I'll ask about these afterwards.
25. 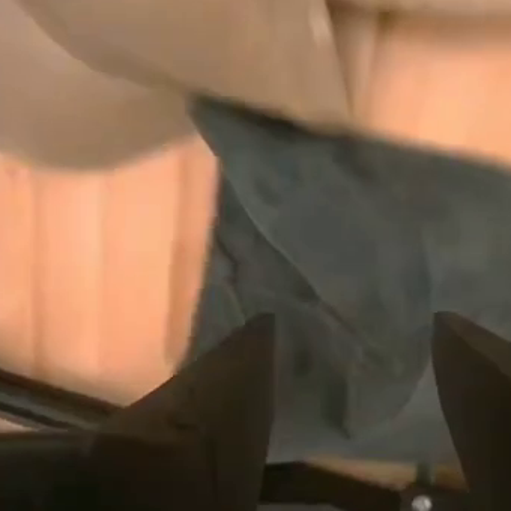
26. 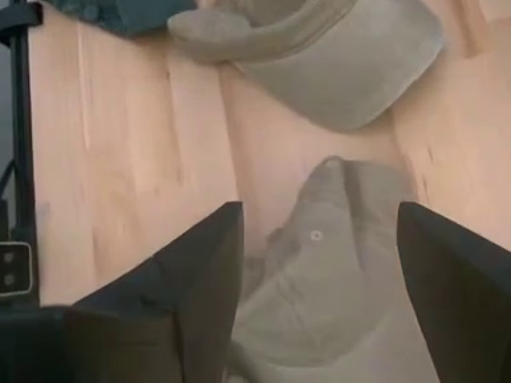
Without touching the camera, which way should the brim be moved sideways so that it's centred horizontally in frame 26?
Left.
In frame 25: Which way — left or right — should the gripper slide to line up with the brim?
Left.
